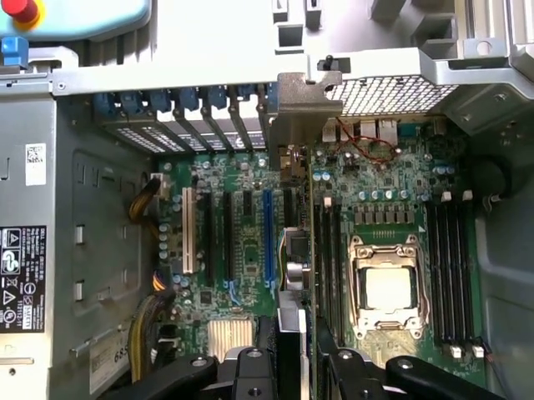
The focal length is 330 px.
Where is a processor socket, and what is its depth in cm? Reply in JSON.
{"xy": [388, 299], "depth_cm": 32.1}
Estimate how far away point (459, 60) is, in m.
0.205
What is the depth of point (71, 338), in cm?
21.2
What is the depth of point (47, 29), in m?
0.356
